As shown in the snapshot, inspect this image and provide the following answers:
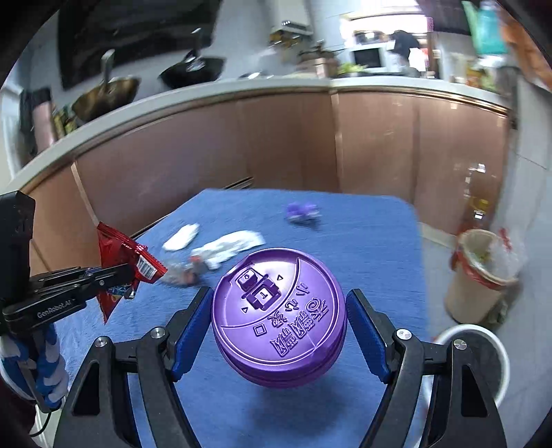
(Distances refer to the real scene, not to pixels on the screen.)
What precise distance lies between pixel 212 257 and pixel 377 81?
1008mm

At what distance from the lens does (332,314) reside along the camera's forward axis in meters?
0.098

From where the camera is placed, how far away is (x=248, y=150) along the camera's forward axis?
0.739 metres

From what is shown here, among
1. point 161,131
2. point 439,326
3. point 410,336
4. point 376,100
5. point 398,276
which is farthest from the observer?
point 376,100

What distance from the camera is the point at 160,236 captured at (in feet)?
1.407

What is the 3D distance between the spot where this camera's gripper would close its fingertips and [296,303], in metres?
0.026

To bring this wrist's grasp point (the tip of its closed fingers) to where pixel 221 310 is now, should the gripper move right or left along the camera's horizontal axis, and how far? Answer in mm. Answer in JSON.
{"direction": "left", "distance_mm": 33}

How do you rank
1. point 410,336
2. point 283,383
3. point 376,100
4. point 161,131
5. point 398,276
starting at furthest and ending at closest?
point 376,100, point 161,131, point 398,276, point 283,383, point 410,336

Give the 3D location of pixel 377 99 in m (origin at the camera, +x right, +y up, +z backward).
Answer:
(0.454, 0.636, -0.775)

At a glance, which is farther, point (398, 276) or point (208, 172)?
point (208, 172)

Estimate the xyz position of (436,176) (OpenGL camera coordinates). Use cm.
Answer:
(70.6, 26.7, -75.0)

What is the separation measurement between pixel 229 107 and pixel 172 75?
0.366 meters

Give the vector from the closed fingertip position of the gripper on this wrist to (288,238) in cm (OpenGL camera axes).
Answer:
(1.1, 3.1, -22.4)

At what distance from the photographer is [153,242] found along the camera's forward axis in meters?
0.417

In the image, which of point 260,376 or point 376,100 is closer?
point 260,376

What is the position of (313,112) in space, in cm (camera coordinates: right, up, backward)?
(15.3, 58.1, -88.3)

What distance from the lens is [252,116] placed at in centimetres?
69.3

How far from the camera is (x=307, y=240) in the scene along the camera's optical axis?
13.44 inches

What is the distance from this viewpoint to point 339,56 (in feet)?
3.756

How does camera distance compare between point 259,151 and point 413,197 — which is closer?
point 259,151

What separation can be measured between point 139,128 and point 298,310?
641 mm

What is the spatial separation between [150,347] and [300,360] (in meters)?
0.065

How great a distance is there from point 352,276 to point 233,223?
25.8cm

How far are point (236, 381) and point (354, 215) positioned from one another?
327 mm

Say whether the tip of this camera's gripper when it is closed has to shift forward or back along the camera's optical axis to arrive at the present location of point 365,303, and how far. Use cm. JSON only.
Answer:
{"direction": "back", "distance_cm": 3.4}

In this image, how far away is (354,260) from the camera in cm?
28.6

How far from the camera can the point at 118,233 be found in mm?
161
